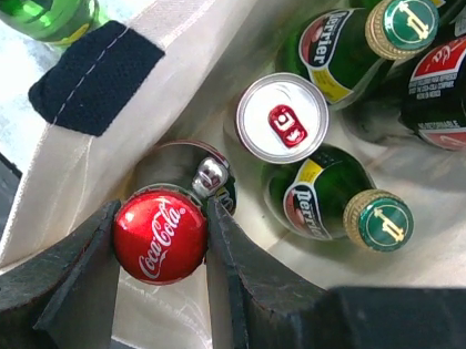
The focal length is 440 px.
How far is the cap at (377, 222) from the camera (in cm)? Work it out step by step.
Actual span ≈ 2.7 cm
Edge pixels: (370, 248), (386, 192)
Span in pixels = √((386 - 370)² + (248 - 192)²) = 58 px
Depth = focal length × actual span / span in pixels = 440 × 2.7 / 58 = 20.5 cm
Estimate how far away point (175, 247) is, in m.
0.100
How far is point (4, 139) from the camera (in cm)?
39.3
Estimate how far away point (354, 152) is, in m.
0.372
